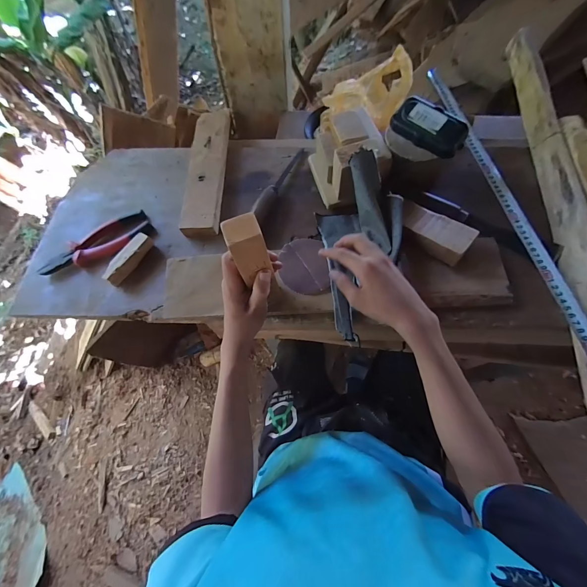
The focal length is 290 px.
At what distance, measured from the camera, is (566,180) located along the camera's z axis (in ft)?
1.419

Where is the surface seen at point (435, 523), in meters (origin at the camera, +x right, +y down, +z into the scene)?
(0.127, 0.205, 0.255)

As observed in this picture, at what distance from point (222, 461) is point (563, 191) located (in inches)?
23.89

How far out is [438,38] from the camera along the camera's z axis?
169.0 centimetres

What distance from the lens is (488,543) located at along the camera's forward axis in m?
0.212

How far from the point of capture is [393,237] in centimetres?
41.2

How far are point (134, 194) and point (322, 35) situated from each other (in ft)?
6.717

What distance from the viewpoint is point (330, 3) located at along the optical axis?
1.560 metres

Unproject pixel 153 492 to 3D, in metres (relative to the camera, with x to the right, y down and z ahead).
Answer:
(-0.496, 0.706, 1.016)

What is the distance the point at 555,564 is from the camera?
19.7cm

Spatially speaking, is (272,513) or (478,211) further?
(478,211)

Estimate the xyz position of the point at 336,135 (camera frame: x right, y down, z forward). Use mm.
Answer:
(70, -258, 466)

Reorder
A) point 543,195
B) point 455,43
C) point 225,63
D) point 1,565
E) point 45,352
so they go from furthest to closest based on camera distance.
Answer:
point 45,352, point 455,43, point 1,565, point 225,63, point 543,195

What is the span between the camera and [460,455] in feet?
1.002

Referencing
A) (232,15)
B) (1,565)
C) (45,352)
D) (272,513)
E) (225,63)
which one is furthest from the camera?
(45,352)

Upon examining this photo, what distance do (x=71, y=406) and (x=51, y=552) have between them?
62.3cm

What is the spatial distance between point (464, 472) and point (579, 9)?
2137mm

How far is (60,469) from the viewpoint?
1220 mm

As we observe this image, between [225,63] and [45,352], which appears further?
[45,352]

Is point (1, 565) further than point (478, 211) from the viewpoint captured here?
Yes

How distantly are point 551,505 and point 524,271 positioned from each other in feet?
0.943

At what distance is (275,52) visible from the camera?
2.042 ft

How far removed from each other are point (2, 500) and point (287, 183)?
73.76 inches
